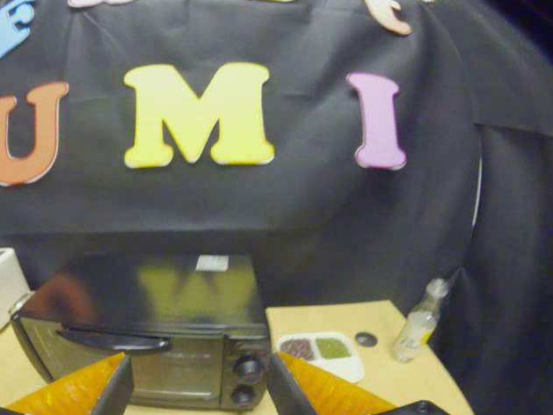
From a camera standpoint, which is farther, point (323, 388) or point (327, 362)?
point (327, 362)

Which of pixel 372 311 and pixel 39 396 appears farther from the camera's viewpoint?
pixel 372 311

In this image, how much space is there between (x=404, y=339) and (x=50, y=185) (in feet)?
2.919

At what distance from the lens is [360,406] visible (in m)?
0.081

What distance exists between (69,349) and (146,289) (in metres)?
0.145

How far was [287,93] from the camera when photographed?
648mm

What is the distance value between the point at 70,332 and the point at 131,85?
627 millimetres

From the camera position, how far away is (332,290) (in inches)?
29.63

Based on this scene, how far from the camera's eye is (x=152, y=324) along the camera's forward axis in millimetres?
257

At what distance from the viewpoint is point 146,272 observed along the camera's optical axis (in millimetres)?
384

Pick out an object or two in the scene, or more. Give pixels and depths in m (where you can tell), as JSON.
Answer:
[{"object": "food tray", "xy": [321, 353], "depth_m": 0.455}, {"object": "clear bottle", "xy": [418, 322]}, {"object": "toaster oven", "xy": [152, 332], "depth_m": 0.247}]

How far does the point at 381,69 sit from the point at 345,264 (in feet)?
2.082

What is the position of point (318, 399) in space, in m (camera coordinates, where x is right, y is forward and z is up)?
(0.024, 0.090, -0.087)

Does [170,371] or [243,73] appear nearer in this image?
[170,371]

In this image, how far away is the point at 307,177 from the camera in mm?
679

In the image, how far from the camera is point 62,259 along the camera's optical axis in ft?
1.863

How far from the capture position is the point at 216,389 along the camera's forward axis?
284 millimetres

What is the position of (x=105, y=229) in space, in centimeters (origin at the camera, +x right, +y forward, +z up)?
(-40.9, 59.2, -5.0)
